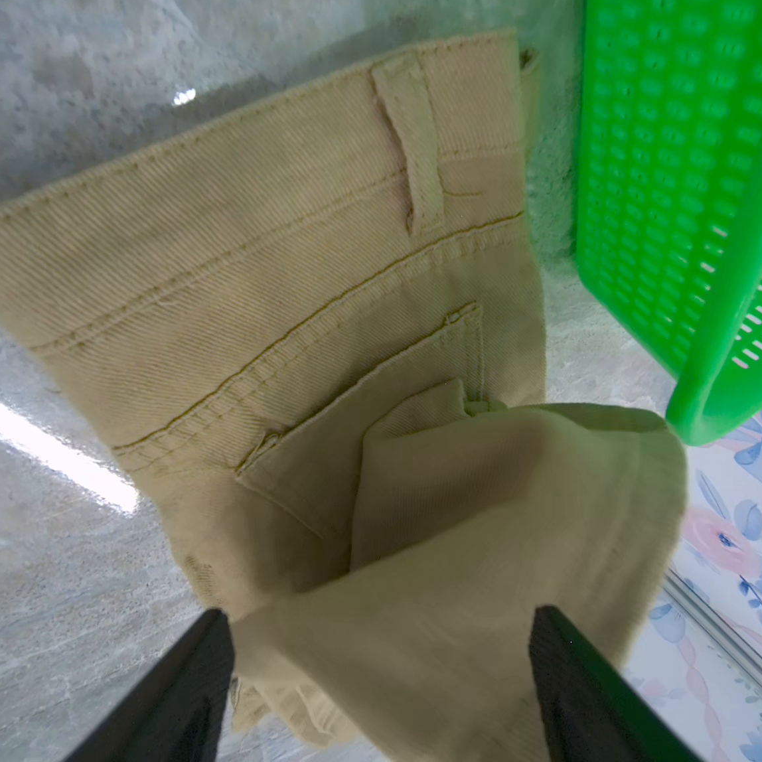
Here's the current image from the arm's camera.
left-right and up-down from the gripper's centerline to the tan cloth at x=283, y=271: 3.1 centimetres left, 5.1 centimetres up
the tan cloth at x=283, y=271 along-axis offset from fingertips: 7.5 centimetres
